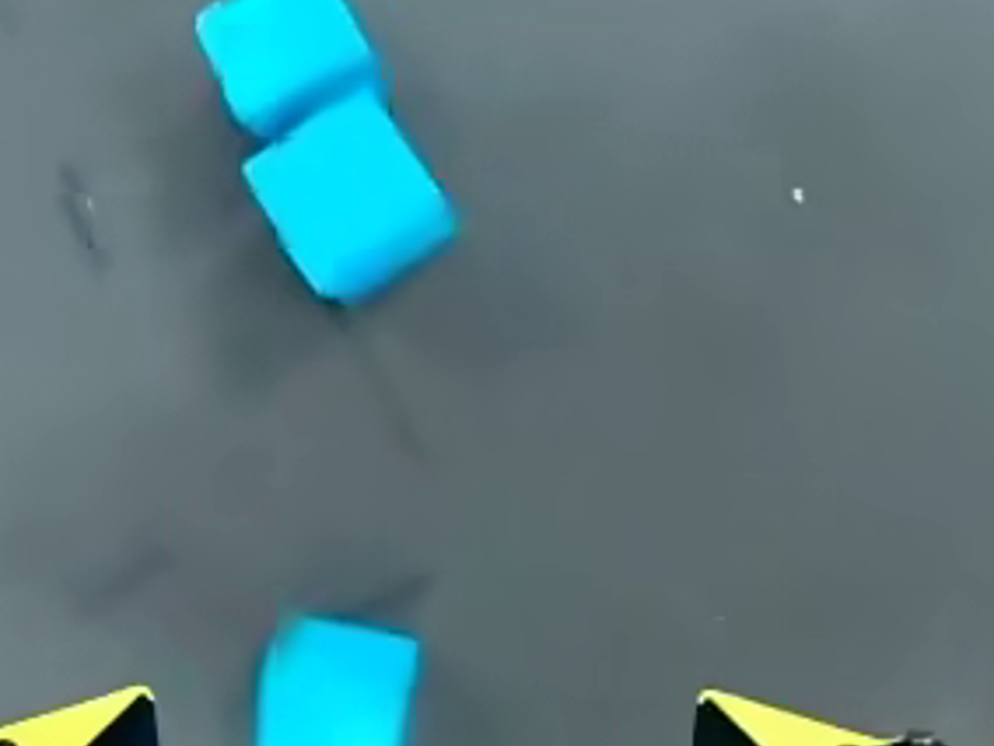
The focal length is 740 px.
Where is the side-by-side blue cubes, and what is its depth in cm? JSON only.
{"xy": [351, 204], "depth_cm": 13.8}
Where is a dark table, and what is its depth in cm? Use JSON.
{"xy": [841, 99], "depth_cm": 14.8}
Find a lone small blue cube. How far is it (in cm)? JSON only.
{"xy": [337, 709], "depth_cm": 14.9}
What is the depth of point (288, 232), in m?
0.140
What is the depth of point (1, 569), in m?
0.188
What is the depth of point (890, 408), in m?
0.154
